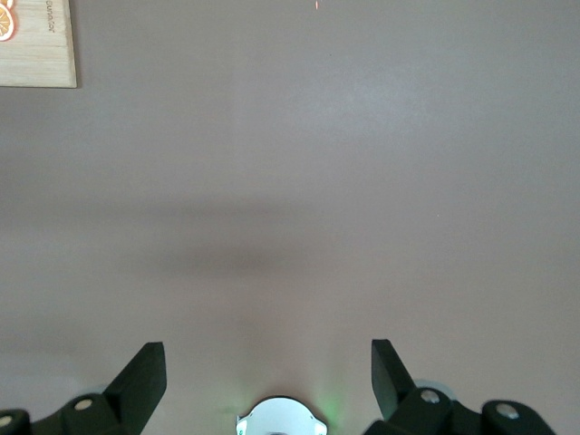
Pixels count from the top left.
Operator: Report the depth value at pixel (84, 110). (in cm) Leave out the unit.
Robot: 62.8
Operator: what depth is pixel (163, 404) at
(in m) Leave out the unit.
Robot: 0.754
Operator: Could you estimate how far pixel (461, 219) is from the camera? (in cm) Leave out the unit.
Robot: 63.3
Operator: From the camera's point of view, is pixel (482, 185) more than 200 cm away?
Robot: no
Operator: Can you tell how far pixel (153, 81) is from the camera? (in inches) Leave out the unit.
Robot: 24.1
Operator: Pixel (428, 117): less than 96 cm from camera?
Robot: yes
